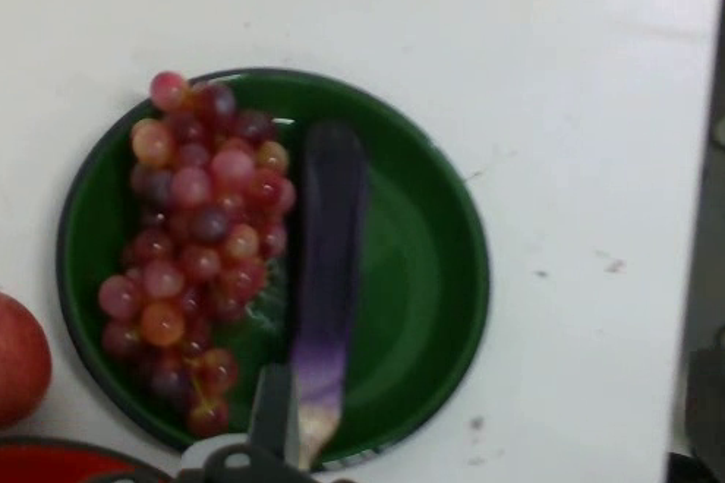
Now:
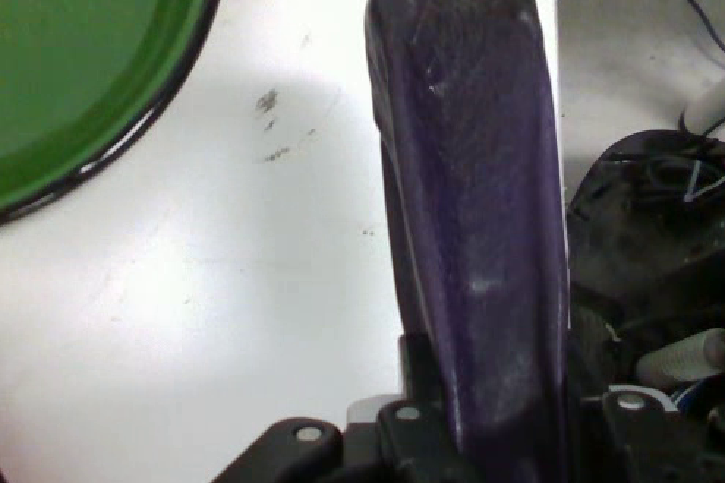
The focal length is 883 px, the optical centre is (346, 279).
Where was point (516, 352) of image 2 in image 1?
out of view
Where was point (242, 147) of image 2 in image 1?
[454, 450]
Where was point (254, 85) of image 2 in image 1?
[470, 411]
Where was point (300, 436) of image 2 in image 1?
out of view
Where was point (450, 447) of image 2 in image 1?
out of view
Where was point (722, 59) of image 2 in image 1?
out of view
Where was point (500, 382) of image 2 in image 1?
out of view
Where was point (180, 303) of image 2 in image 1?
out of view
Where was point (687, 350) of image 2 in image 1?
out of view
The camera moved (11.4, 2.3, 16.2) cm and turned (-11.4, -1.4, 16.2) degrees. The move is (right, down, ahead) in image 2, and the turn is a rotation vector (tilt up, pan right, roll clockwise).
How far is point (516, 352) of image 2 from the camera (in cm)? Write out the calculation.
Match in image 1: out of view, so can't triangulate
Depth ≈ 17.2 cm
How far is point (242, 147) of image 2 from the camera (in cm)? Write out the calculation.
Match in image 1: (454, 450)
Lens distortion: small
With the camera's turn undone = (454, 450) rotated by (11.4, 1.4, -16.2) degrees = (492, 235)
Parallax in x = 492 - 242 = 250 px
Pixels from centre = 492 - 346 = 146 px
Depth = (focal length × move right - pixels from centre × move ahead) / parallax = (883 × 11.4 - 146 × 16.2) / 250 = (10066.2 - 2365.2) / 250 = 7701 / 250 = 30.8 cm
